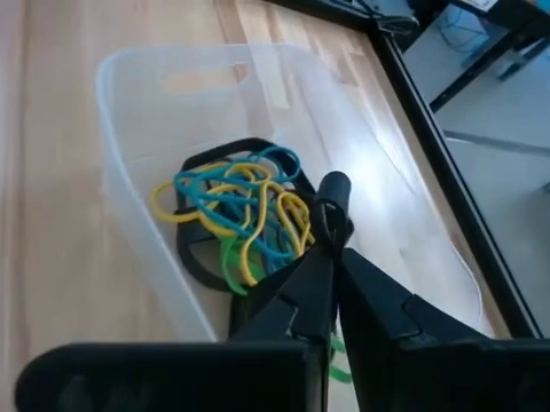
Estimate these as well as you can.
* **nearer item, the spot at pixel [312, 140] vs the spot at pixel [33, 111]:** The spot at pixel [33, 111]
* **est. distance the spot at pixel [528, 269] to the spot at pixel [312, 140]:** 2.11 meters
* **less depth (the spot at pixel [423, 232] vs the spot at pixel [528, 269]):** The spot at pixel [423, 232]
